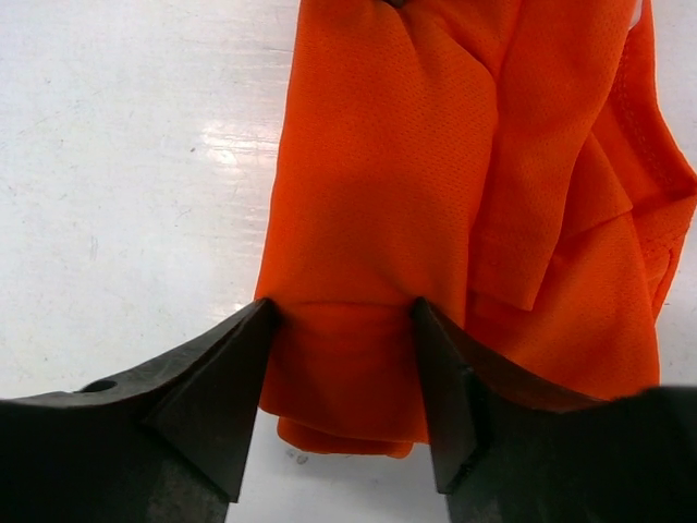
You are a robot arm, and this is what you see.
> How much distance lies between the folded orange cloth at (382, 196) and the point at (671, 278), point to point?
~4.2 inches
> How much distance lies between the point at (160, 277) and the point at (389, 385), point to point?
~3.9 inches
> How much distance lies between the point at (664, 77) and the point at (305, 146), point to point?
~4.8 inches
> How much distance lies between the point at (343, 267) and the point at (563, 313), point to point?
~2.8 inches
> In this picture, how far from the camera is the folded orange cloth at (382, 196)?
~5.0 inches
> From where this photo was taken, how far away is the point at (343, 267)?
~5.2 inches
